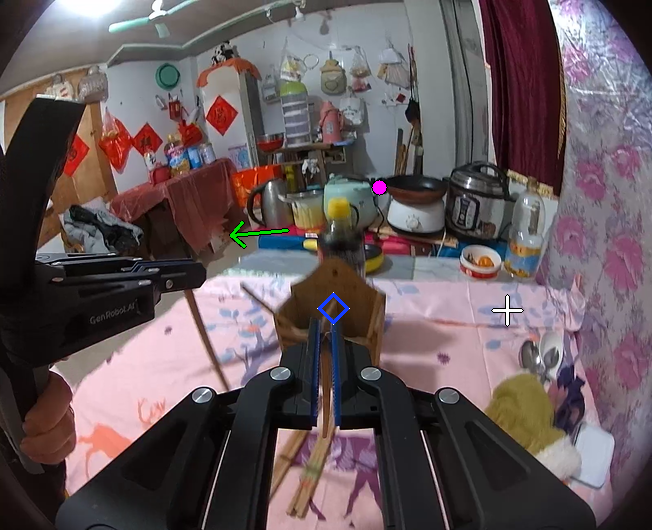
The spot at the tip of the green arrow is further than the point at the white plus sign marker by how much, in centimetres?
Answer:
Approximately 176cm
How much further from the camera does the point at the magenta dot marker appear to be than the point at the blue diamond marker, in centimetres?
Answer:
Approximately 59cm
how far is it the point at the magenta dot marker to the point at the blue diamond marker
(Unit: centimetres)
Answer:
Approximately 72cm
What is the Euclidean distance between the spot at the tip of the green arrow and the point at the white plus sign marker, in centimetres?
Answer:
Approximately 220cm
